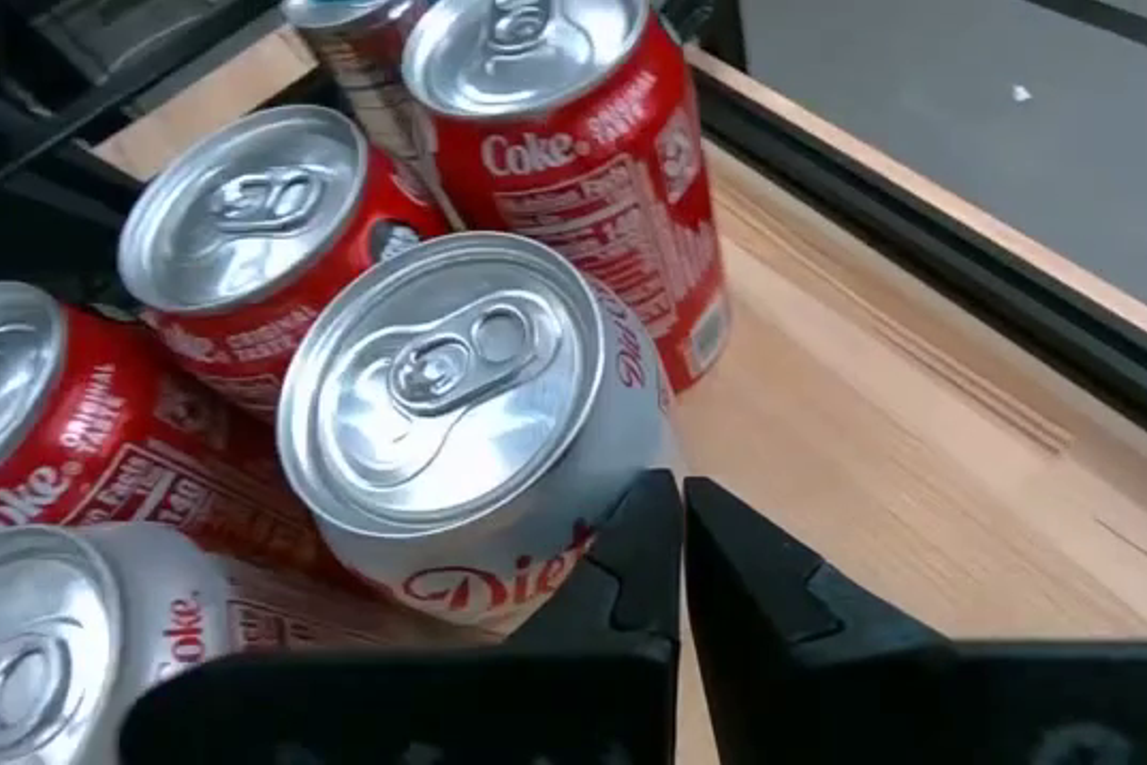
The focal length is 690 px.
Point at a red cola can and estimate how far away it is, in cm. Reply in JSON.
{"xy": [86, 436], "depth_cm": 12.8}
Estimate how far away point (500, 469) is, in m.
0.100
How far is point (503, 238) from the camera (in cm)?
12.1
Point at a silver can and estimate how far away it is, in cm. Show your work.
Location: (475, 402)
Edges: (339, 558), (594, 284)
Apparent size = √((594 − 339)² + (558 − 284)²) = 374 px
True size ≈ 5.8 cm
Depth = focal length × true size ÷ apparent size = 690 × 5.8 ÷ 374 = 10.7 cm
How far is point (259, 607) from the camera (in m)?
0.120
